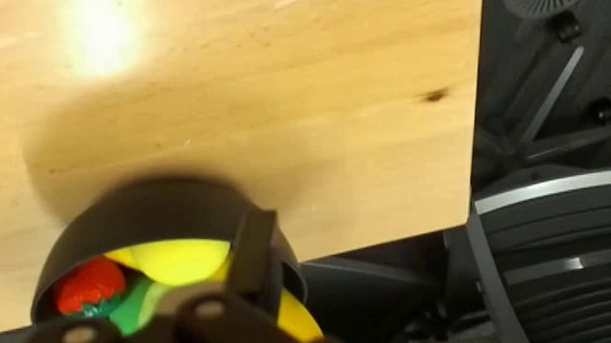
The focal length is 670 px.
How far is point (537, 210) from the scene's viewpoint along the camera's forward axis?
1498mm

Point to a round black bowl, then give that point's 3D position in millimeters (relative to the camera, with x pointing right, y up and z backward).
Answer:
[148,208], at (-98, -24, -437)

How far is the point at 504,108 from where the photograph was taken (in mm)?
1678

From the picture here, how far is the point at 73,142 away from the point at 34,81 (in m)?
0.051

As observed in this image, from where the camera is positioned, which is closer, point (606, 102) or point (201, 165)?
point (201, 165)

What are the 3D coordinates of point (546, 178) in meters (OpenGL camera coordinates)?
(0.555, -0.016, -1.495)

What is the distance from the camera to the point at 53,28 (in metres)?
0.358

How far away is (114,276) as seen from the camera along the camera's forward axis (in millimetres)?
482

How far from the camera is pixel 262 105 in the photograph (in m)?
0.422

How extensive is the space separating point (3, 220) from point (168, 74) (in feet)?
0.530

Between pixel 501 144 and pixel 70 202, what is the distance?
1384mm

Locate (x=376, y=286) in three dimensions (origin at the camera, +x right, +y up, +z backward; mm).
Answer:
(170, -278, -1588)

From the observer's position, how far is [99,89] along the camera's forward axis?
393 millimetres

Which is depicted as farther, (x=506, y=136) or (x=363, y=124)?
(x=506, y=136)

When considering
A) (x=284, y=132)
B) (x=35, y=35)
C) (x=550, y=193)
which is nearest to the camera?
(x=35, y=35)

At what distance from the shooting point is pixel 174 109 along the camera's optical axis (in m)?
0.413

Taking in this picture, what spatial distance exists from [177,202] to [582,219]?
1302mm

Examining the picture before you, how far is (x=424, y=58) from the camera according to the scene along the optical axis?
16.28 inches
